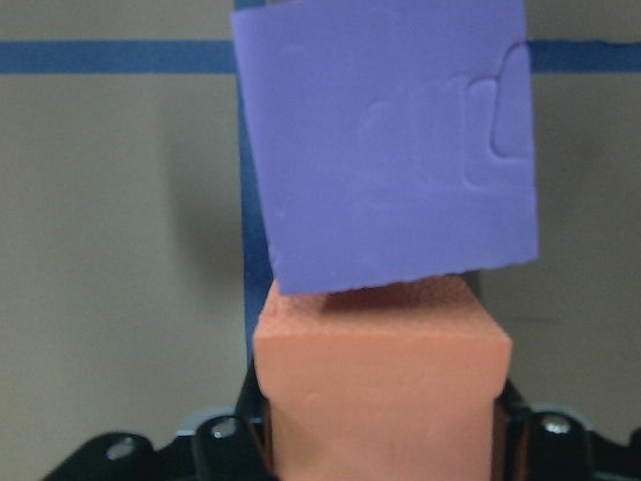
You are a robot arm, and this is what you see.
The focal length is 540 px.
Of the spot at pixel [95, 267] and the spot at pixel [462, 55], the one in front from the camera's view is the spot at pixel [462, 55].
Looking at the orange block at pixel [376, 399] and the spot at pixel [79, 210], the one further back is the spot at pixel [79, 210].
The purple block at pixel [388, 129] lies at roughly 11.0 centimetres from the camera.
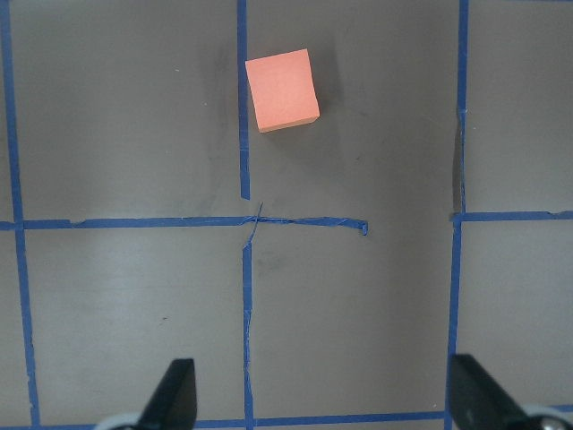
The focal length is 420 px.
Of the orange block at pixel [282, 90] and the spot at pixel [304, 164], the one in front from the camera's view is the orange block at pixel [282, 90].
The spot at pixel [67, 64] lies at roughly 42.9 centimetres from the camera.
